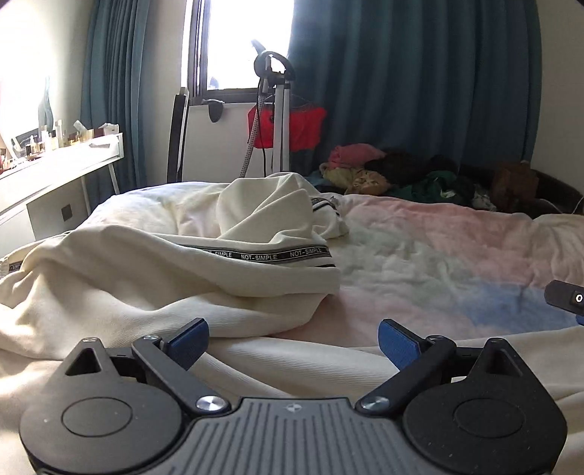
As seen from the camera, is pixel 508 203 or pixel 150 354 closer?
pixel 150 354

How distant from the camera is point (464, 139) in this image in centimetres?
140.8

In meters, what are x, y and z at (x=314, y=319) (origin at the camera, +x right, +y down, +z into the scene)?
(0.024, 0.087, 0.290)

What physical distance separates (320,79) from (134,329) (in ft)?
4.969

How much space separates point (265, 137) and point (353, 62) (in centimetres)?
73.4

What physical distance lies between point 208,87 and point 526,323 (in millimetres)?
1921

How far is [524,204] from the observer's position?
0.913m

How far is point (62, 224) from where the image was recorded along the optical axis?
1.330 meters

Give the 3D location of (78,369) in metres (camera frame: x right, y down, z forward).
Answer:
(-0.072, 0.042, 0.066)

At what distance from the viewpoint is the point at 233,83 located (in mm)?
1580

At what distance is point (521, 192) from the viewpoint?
120.9 centimetres

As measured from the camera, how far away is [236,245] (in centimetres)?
29.0

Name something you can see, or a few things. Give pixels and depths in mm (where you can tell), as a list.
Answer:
- dressing table (59, 162)
- cream garment (149, 278): 260 mm
- garment steamer stand (279, 116): 1009 mm
- pastel duvet (442, 248): 445 mm

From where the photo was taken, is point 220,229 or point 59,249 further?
point 220,229

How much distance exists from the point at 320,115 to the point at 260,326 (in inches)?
43.62

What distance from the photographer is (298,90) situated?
1385 mm

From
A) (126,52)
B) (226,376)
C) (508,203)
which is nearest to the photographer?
(226,376)

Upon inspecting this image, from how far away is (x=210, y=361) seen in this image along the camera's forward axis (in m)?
0.185
